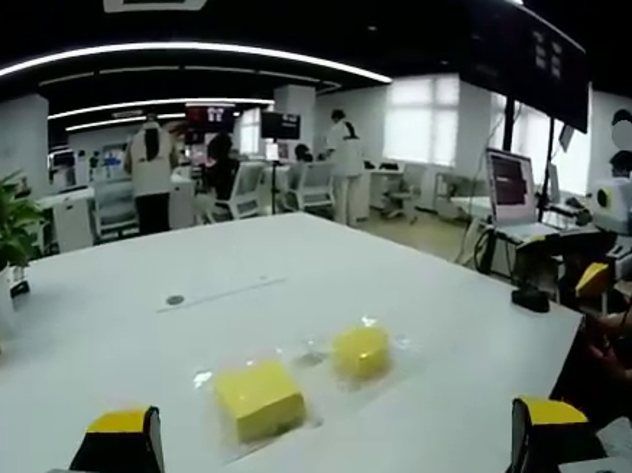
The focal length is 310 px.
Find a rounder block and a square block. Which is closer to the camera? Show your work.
Rounder block: pixel (360, 350), depth ≈ 39.5 cm
Square block: pixel (259, 399), depth ≈ 29.5 cm
Depths: 29.5 < 39.5
Closer: square block
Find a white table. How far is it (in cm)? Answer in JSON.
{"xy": [129, 310], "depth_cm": 50.0}
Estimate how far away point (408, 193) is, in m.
4.580
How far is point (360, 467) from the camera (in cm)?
26.1
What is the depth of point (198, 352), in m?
0.419
